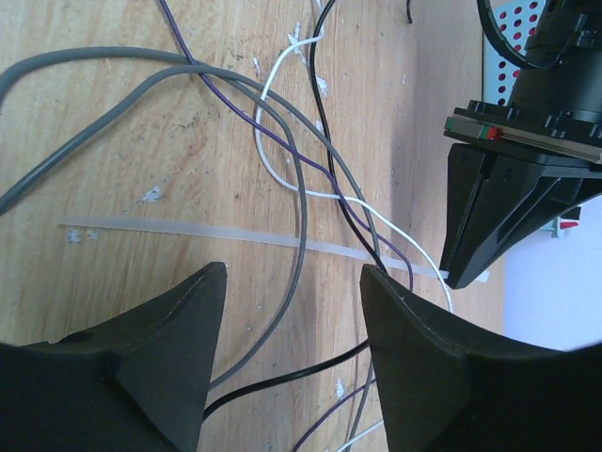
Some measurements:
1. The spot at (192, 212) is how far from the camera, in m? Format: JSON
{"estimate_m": 0.146}
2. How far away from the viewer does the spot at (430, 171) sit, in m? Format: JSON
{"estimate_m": 0.336}
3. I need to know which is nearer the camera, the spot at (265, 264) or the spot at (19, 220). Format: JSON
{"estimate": "spot at (19, 220)"}
